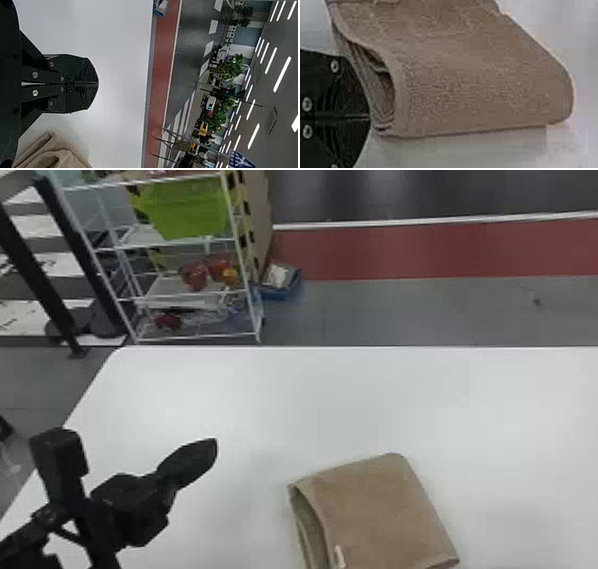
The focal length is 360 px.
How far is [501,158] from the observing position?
0.278m

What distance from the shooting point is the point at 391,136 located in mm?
266

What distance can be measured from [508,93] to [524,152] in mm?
52

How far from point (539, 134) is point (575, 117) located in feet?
0.210

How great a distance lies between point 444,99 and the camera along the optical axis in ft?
0.850

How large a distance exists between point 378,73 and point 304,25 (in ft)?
0.386

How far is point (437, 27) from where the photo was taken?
389 mm

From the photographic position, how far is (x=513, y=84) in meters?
0.293

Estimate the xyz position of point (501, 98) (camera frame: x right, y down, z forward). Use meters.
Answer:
(0.043, 0.011, 0.284)

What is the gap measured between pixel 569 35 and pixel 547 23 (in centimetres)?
3.9

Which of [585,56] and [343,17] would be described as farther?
[585,56]

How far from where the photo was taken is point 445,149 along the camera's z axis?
271 millimetres

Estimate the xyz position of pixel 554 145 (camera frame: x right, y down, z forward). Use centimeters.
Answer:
(9.5, 5.6, 31.1)

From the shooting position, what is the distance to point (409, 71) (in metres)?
0.253

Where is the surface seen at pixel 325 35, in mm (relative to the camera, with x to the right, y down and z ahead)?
(-114, -44, 354)

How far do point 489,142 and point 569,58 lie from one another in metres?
0.239

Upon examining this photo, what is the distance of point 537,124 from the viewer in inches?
12.45

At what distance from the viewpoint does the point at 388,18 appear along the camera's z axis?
38.2 centimetres

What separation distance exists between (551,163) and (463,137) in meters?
0.077
